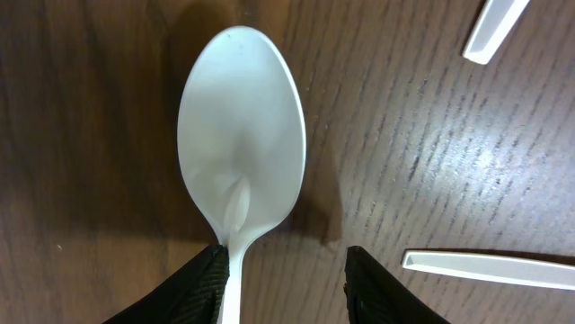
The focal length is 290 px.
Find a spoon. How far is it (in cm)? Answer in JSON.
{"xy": [241, 145], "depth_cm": 8.8}
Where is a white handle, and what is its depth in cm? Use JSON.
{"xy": [485, 269], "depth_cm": 10.8}
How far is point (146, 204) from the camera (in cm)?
9.9
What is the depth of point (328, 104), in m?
0.09
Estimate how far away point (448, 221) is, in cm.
10.2
